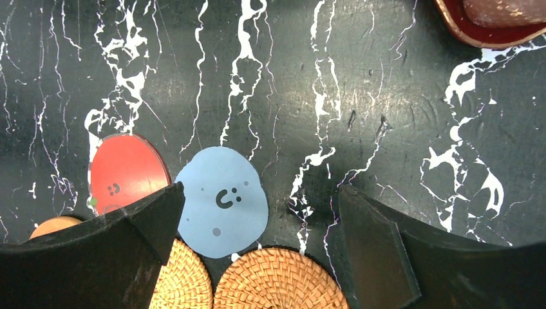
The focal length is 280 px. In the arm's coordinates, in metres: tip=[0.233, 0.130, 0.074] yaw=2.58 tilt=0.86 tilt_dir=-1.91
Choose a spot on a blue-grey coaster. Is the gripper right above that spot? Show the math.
Blue-grey coaster: pixel (222, 223)
Going straight down, the gripper lands at: (283, 176)
Gap right in the image ≈ -0.049 m
Gap up in the image ≈ -0.038 m
Image right, in the arm's axes = (cos(yaw), sin(yaw)) = (cos(2.58), sin(2.58)) = (-0.846, 0.533)
Image up, in the arm's axes = (-sin(yaw), cos(yaw)) = (-0.533, -0.846)
Move = gap right × image right + gap up × image up = -0.049 × (-0.846, 0.533) + (-0.038) × (-0.533, -0.846) = (0.062, 0.006) m
New position = tip + move = (0.233, 0.130) + (0.062, 0.006) = (0.295, 0.136) m
Length of the move = √(0.062² + 0.006²) = 0.062 m
Lined up (within 0.02 m)? 0.062 ≥ 0.02, so no
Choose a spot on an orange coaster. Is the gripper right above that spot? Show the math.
Orange coaster: pixel (59, 221)
Going straight down, the gripper lands at: (283, 176)
Gap right in the image ≈ -0.207 m
Gap up in the image ≈ -0.045 m
Image right, in the arm's axes = (cos(yaw), sin(yaw)) = (cos(2.58), sin(2.58)) = (-0.846, 0.533)
Image up, in the arm's axes = (-sin(yaw), cos(yaw)) = (-0.533, -0.846)
Move = gap right × image right + gap up × image up = -0.207 × (-0.846, 0.533) + (-0.045) × (-0.533, -0.846) = (0.199, -0.072) m
New position = tip + move = (0.233, 0.130) + (0.199, -0.072) = (0.432, 0.058) m
Length of the move = √(0.199² + (-0.072)²) = 0.212 m
Lined up (within 0.02 m)? 0.212 ≥ 0.02, so no
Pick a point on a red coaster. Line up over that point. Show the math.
Red coaster: pixel (127, 170)
Going straight down, the gripper lands at: (283, 176)
Gap right in the image ≈ -0.136 m
Gap up in the image ≈ 0.003 m
Image right, in the arm's axes = (cos(yaw), sin(yaw)) = (cos(2.58), sin(2.58)) = (-0.846, 0.533)
Image up, in the arm's axes = (-sin(yaw), cos(yaw)) = (-0.533, -0.846)
Move = gap right × image right + gap up × image up = -0.136 × (-0.846, 0.533) + 0.003 × (-0.533, -0.846) = (0.113, -0.075) m
New position = tip + move = (0.233, 0.130) + (0.113, -0.075) = (0.346, 0.055) m
Length of the move = √(0.113² + (-0.075)²) = 0.136 m
Already lined up (within 0.02 m)? 0.136 ≥ 0.02, so no
